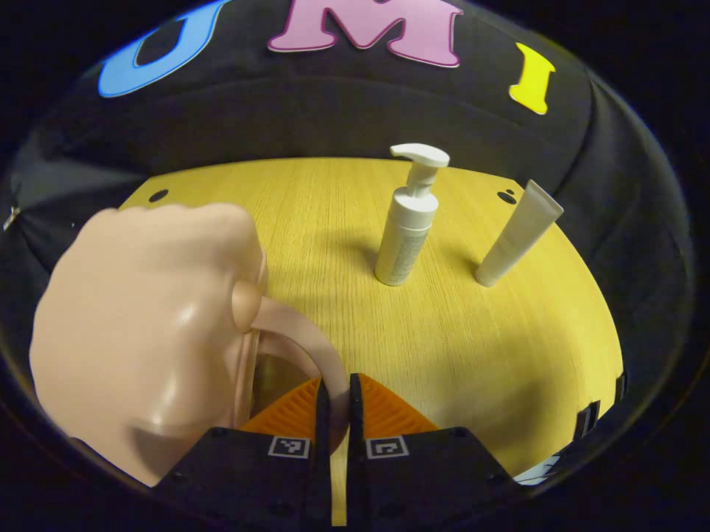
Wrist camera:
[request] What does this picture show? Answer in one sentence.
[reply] A gripper with orange and black fingers holds the curved handle of a pale pink bag-like object on a wood-grain table, with a white pump bottle and a white tube nearby.
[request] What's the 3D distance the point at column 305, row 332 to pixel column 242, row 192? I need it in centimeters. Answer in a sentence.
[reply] A string stretched from the point at column 305, row 332 to pixel column 242, row 192 would measure 38.4 centimetres.
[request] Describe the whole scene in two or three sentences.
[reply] A wide-angle camera looks over a light wood-grain table with dark cloth behind it, where large blue, pink and yellow letters are attached. A pale pink object with a curved handle is on the left, and a white pump bottle and a white tube stand further right. At the bottom, a gripper with orange and black fingers and small square markers closes around the pink handle.
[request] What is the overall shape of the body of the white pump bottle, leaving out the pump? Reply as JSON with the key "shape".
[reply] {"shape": "cylindrical"}
